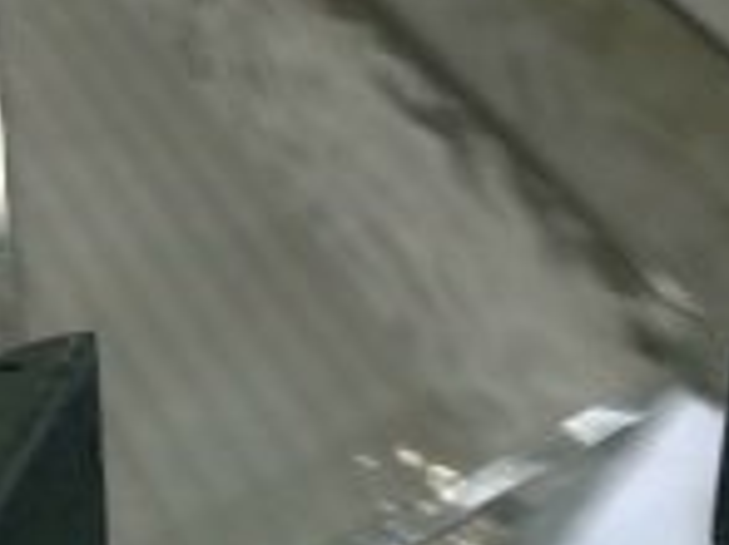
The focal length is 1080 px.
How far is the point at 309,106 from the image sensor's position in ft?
0.81

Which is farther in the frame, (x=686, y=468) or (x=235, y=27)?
(x=235, y=27)

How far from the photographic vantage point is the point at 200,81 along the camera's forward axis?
0.29 meters

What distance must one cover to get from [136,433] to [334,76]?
0.09m

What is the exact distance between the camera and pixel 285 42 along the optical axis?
9.73 inches

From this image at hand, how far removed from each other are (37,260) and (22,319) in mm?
18

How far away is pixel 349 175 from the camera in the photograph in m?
0.24

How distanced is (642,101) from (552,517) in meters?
0.10

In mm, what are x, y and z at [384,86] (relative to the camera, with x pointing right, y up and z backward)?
(4, 37, -219)

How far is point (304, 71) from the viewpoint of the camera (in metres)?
0.24

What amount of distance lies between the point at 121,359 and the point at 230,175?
0.202ft

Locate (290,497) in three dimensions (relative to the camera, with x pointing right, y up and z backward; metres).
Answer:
(-0.016, -0.047, -0.221)

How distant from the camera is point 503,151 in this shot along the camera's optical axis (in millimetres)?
195

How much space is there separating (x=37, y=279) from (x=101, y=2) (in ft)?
0.34

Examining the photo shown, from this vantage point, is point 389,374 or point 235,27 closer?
point 389,374

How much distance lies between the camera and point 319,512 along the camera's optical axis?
0.22 meters

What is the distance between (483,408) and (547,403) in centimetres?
2.3

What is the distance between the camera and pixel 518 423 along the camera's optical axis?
8.75 inches

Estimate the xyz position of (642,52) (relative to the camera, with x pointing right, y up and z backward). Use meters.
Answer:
(0.059, 0.047, -0.234)

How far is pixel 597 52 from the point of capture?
0.804ft

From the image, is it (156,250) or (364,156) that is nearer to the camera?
(364,156)
